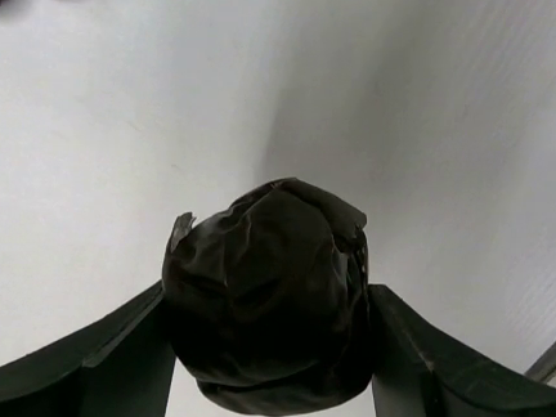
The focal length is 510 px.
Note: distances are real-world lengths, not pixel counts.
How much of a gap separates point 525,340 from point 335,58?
0.19m

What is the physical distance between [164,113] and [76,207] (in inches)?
2.41

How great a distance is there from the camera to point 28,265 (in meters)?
0.24

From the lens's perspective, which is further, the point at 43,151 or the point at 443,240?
the point at 443,240

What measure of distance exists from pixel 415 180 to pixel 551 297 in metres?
0.10

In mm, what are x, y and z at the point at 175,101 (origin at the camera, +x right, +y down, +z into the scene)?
(-38, -40, 192)

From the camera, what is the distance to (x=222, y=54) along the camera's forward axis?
18.3cm

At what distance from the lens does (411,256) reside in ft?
0.77

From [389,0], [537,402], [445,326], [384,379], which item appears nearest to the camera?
[537,402]

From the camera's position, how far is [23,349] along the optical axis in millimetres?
271

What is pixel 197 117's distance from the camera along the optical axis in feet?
0.64

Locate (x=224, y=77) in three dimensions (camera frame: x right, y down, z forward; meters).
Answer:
(-0.019, -0.047, 0.187)

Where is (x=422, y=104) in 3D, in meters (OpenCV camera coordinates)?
(0.055, -0.039, 0.192)

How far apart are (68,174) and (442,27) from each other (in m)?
0.15

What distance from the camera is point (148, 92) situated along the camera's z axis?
190 millimetres

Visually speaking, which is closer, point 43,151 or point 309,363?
point 309,363

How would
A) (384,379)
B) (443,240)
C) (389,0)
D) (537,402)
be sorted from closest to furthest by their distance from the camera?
(537,402) → (384,379) → (389,0) → (443,240)

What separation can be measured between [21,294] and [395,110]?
0.20 metres

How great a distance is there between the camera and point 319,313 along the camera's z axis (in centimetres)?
11.7

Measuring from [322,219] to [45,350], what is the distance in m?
0.07

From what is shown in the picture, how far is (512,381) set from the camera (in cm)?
7.4

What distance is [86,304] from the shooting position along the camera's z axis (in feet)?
0.82

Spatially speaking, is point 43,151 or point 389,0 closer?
point 389,0
